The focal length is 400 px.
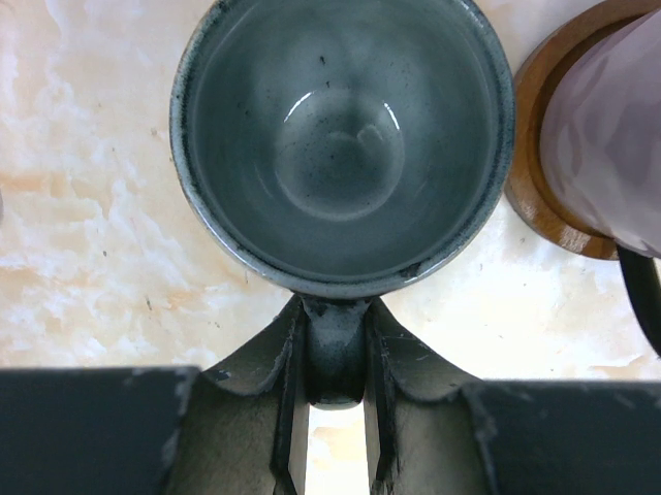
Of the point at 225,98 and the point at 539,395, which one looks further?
the point at 225,98

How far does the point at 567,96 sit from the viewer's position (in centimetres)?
14.6

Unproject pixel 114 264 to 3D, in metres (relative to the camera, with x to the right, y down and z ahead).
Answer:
(-0.116, 0.009, 0.210)

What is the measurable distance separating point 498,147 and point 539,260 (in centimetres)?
11.8

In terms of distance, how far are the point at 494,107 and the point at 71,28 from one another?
0.19 meters

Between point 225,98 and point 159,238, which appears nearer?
point 225,98

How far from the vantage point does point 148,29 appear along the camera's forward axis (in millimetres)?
180

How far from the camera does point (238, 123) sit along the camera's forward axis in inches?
4.40

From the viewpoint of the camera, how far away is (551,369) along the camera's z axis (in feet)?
0.68

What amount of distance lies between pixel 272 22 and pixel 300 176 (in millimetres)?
43

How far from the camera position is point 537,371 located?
0.684 feet

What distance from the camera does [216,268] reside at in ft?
0.68

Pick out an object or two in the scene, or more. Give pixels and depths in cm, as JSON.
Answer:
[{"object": "dark coaster", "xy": [532, 176], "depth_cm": 17.4}, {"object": "purple mug", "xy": [608, 123], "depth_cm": 11.8}, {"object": "grey-green mug", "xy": [341, 133], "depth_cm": 12.7}]

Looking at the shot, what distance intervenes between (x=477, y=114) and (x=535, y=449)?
0.295 feet

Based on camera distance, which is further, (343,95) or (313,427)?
(343,95)

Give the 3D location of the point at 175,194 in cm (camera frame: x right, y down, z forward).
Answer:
(-7.9, -2.7, 19.8)

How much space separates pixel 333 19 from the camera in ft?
0.35

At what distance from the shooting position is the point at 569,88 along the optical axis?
0.15 metres
